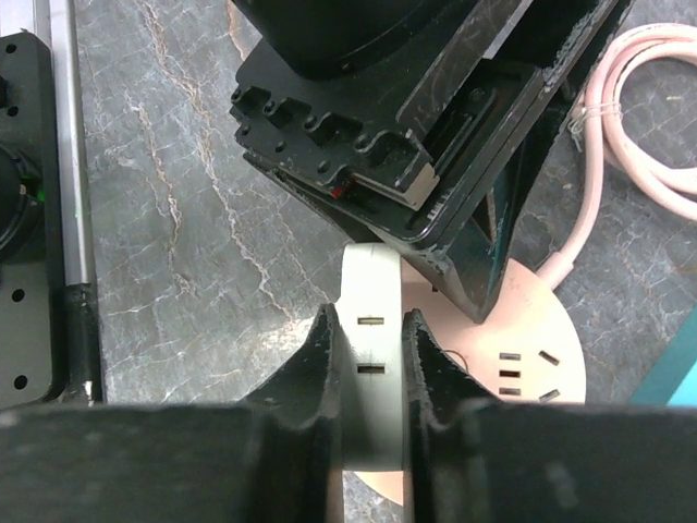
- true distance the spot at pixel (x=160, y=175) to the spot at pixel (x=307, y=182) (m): 0.158
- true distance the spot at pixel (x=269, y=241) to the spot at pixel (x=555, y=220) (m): 0.135
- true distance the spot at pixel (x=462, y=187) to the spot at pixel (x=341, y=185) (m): 0.028
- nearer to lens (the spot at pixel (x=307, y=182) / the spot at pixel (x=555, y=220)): spot at pixel (x=307, y=182)
